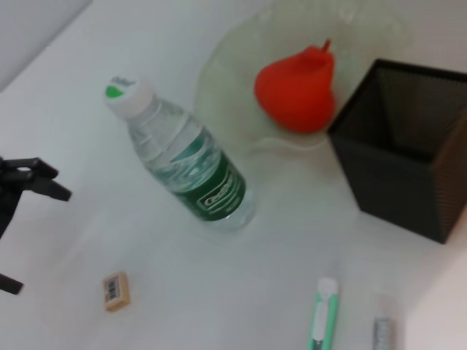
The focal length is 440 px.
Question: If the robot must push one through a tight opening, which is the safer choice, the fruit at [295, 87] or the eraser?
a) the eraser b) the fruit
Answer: a

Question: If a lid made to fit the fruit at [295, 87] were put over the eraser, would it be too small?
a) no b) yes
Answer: a

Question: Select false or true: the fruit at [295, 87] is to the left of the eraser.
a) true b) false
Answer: b

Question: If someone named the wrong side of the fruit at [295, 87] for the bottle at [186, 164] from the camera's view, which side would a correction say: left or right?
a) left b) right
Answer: a

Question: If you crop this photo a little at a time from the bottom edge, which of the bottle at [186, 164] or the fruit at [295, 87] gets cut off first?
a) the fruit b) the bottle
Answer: b

